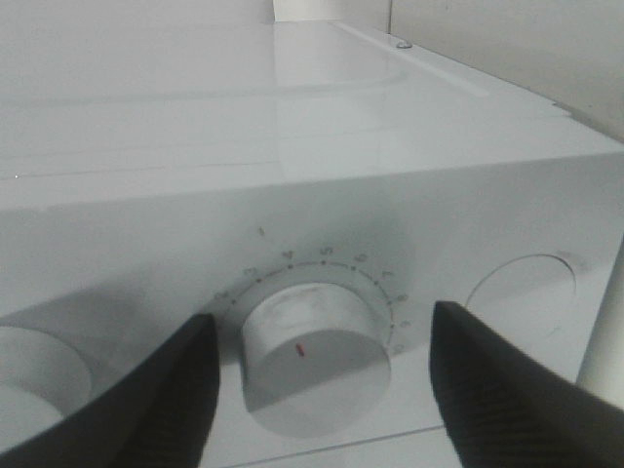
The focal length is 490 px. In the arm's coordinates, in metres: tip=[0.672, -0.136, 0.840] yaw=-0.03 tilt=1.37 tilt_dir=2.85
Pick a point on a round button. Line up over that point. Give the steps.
Round button: at (532, 293)
Where the gripper would land: (313, 343)
Gap right in the picture ≈ -0.005 m, ignoring height (the point only appears right of the landing spot because of the viewpoint)
Gap up in the picture ≈ 0.008 m
Picture right, in the arm's axes = (cos(yaw), sin(yaw)) = (cos(-0.03), sin(-0.03)) = (1.000, -0.030)
Picture up, in the arm's axes = (-sin(yaw), cos(yaw)) = (0.030, 1.000)
Move = gap right × picture right + gap up × picture up = -0.005 × (1.000, -0.030) + 0.008 × (0.030, 1.000) = (-0.005, 0.008) m
Target = tip + move = (0.672, -0.136) + (-0.005, 0.008) = (0.667, -0.128) m
Length of the move = √((-0.005)² + 0.008²) = 0.009 m
Lined up already (within 0.02 m)? 0.009 < 0.02, so yes
